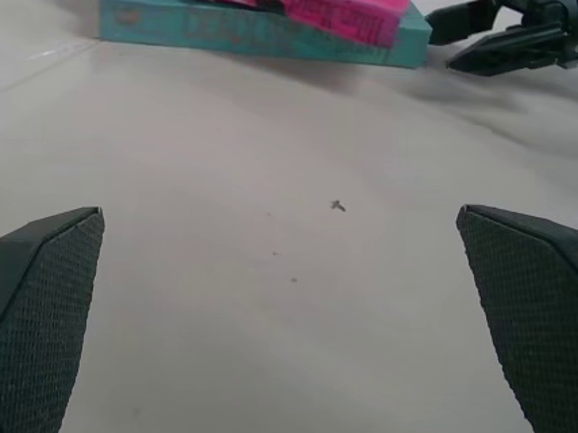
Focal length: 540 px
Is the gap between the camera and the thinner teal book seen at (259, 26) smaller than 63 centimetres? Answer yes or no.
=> yes
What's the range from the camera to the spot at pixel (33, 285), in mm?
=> It's 68 millimetres away.
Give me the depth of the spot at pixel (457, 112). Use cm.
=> Depth: 36.1 centimetres.
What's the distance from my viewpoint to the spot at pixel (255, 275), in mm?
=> 227 millimetres or so.
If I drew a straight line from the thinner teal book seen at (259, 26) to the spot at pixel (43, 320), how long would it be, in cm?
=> About 32.1 centimetres, straight-line.
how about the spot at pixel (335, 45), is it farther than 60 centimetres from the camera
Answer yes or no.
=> no
